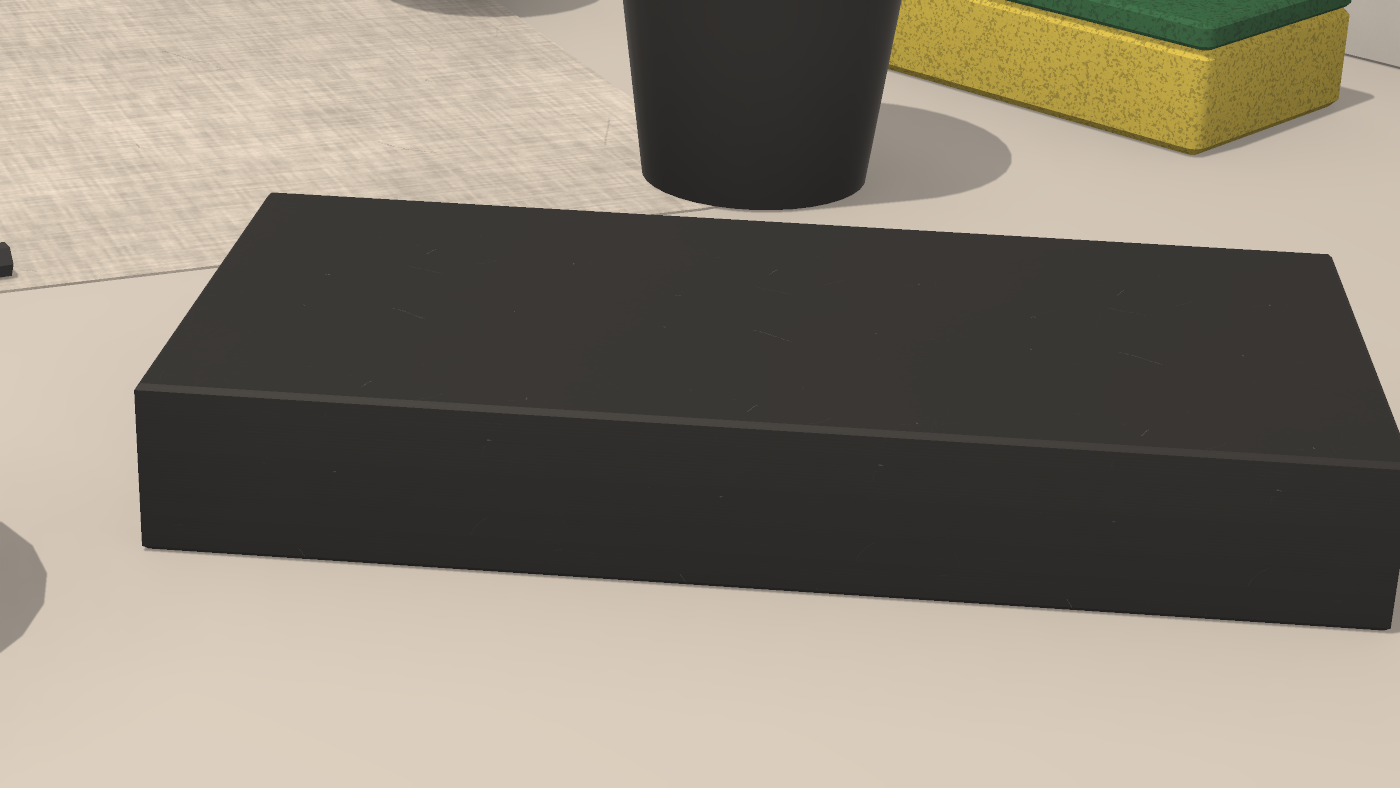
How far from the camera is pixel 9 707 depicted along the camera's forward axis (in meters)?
0.362

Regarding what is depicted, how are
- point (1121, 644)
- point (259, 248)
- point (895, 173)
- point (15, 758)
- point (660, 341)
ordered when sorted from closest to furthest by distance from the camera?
1. point (15, 758)
2. point (1121, 644)
3. point (660, 341)
4. point (259, 248)
5. point (895, 173)

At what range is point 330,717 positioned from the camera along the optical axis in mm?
363

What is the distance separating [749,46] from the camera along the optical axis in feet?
1.755

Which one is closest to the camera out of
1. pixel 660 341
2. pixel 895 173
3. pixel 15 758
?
pixel 15 758

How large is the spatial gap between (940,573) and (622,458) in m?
0.049

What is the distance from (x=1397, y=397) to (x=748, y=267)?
11.8 centimetres

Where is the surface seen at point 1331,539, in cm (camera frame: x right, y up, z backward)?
(9.0, -2.1, -39.0)

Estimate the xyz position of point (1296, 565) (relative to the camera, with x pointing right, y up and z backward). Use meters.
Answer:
(0.085, -0.024, -0.392)

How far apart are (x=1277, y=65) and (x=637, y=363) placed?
252 mm

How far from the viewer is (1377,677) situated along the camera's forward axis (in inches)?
15.06

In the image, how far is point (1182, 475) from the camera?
388 millimetres

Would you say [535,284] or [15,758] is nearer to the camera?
[15,758]

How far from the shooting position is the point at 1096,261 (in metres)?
0.456

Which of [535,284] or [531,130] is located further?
[531,130]

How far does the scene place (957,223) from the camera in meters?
0.551

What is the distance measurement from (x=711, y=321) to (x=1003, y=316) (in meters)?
0.046

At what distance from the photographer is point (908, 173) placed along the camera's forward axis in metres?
0.579

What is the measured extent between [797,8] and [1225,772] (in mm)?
219

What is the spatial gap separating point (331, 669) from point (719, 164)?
20.1 cm

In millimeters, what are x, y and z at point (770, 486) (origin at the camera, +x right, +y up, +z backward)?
(10, -13, -393)

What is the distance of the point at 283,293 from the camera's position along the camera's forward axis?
0.430 metres
